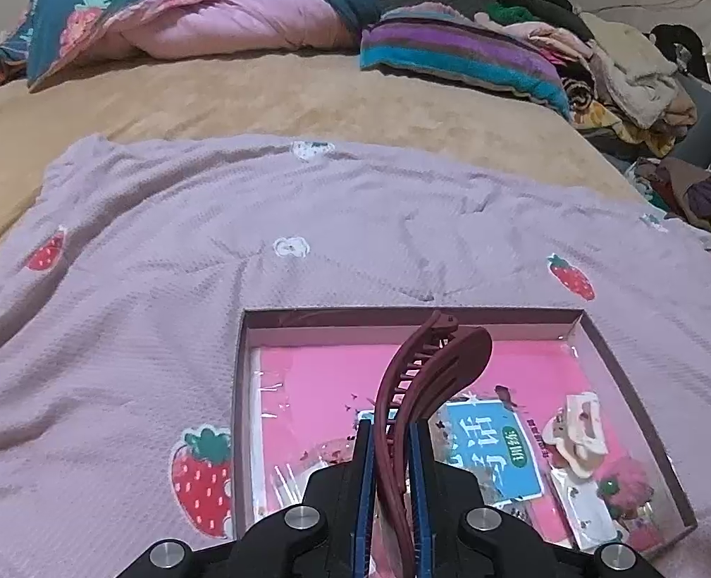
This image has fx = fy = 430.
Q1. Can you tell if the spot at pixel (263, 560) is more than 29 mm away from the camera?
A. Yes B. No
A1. A.

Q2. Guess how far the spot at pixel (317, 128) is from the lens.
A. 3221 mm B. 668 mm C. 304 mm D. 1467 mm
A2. B.

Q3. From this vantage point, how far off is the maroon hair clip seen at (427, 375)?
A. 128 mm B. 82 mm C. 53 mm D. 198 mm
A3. A.

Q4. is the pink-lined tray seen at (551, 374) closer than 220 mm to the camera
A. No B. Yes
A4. A.

